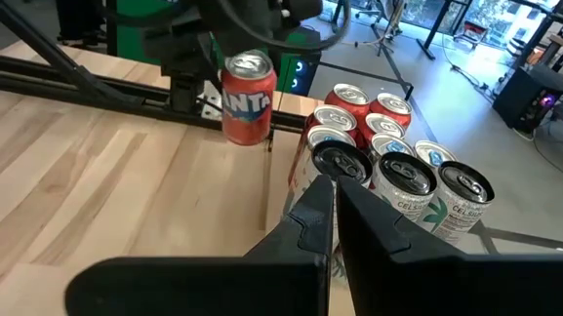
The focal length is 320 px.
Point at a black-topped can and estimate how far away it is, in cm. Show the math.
Location: (404, 184)
Edge pixels: (376, 164), (430, 200)
Apparent size = sqrt((430 - 376)**2 + (200 - 164)**2) = 65 px
Actual size ~ 5.3 cm
Distance from the camera = focal length * actual size / apparent size = 320 * 5.3 / 65 = 26.1 cm
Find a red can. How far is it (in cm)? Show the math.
Location: (250, 77)
Edge pixels: (222, 97), (271, 97)
Apparent size = 271 - 222 = 49 px
Actual size ~ 5.7 cm
Distance from the camera = focal length * actual size / apparent size = 320 * 5.7 / 49 = 37.2 cm
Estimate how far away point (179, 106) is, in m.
0.554
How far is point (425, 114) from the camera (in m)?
2.838
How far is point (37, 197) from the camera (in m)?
0.383
